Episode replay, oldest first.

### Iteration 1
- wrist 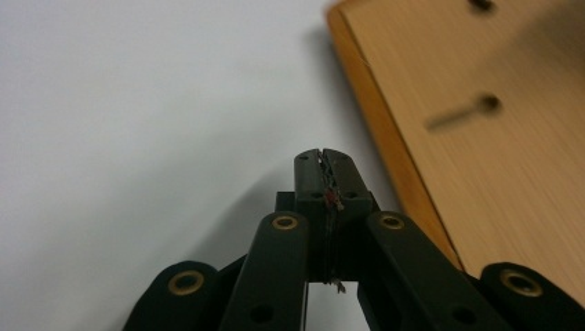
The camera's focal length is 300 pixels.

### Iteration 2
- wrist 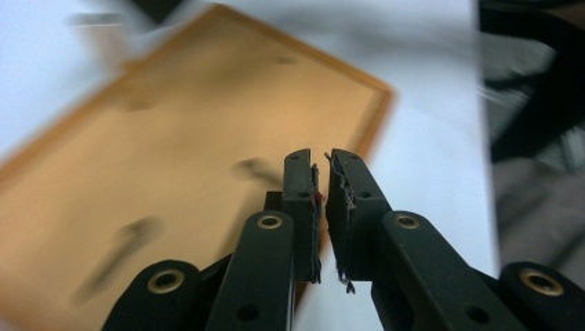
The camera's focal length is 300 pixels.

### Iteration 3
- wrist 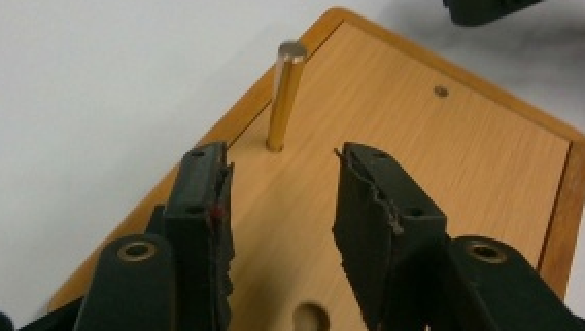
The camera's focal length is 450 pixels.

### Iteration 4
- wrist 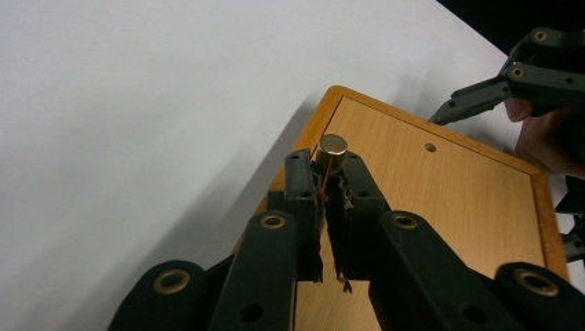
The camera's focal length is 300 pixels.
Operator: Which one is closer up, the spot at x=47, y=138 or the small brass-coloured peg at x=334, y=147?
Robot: That's the small brass-coloured peg at x=334, y=147.
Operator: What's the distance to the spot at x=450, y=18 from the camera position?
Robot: Somewhere near 35.7 cm.
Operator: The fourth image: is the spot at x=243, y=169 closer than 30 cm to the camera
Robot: Yep.
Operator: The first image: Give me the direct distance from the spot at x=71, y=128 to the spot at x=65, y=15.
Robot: That's roughly 7.3 cm.
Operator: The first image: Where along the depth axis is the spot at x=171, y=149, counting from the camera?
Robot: Roughly 12.8 cm from the viewpoint.
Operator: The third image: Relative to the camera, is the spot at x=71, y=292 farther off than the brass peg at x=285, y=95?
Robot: Nope.
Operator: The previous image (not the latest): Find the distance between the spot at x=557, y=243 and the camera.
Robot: That's 15.6 cm.
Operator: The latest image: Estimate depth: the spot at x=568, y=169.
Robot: About 18.7 cm.
